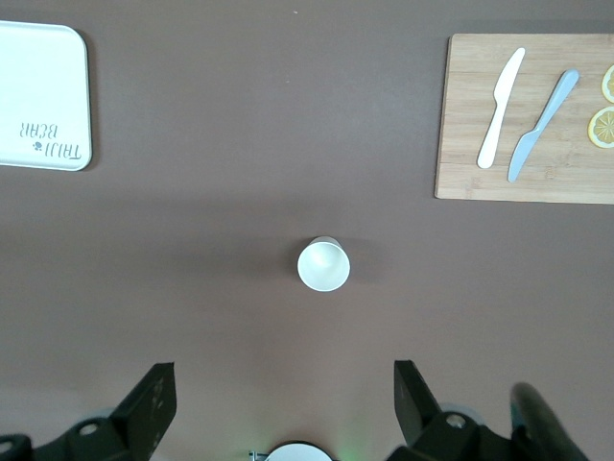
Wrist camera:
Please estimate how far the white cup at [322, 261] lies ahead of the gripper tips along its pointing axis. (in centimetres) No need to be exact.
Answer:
About 44 centimetres.
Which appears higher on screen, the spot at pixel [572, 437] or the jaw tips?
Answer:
In the picture, the jaw tips appear higher than the spot at pixel [572, 437].
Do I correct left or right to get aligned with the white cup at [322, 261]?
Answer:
I'm going with right.
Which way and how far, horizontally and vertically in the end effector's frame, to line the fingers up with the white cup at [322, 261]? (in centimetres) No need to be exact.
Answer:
Shift 4 centimetres to the right and 4 centimetres down.
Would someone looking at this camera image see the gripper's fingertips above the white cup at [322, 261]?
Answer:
No.
